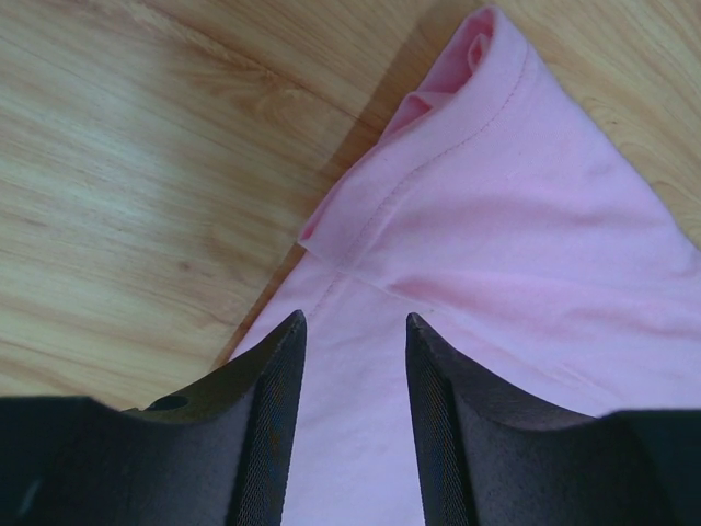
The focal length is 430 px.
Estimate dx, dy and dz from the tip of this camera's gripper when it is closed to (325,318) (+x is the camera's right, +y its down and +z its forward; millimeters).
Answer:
(-12, 1, 27)

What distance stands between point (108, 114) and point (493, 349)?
0.611ft

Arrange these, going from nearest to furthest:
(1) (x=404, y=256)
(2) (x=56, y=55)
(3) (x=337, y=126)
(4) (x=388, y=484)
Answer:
(2) (x=56, y=55), (3) (x=337, y=126), (1) (x=404, y=256), (4) (x=388, y=484)

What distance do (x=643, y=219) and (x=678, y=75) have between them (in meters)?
0.060

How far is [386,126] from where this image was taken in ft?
0.478

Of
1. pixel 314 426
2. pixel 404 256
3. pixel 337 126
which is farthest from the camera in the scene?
pixel 314 426

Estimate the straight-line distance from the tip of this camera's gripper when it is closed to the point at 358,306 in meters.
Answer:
0.028

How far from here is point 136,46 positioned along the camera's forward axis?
0.115 meters

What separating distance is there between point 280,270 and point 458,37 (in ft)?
0.326

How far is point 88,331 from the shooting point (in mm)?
149

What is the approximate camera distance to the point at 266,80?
0.129 meters

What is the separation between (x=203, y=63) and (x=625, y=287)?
212 millimetres

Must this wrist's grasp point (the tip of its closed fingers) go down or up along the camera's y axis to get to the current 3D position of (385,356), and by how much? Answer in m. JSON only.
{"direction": "down", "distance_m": 0.021}

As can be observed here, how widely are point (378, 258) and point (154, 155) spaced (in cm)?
8.3

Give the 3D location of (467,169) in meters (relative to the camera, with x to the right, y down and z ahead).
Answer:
(0.039, -0.035, 0.154)

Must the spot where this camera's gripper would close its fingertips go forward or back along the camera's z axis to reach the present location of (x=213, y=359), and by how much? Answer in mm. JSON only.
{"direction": "forward", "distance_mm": 21}

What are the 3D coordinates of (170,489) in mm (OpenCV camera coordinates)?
(-22, 26, 50)

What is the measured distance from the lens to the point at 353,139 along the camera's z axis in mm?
145

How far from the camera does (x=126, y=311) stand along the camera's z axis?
0.491 ft

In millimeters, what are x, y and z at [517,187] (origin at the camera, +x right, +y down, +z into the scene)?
(62, -30, 165)

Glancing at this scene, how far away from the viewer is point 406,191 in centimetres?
15.1

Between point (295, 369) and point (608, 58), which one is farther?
point (608, 58)

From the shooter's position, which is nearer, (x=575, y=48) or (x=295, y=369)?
(x=295, y=369)

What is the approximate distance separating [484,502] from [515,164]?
12.8 cm

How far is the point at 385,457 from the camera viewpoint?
0.759 feet

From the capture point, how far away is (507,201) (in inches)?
6.57
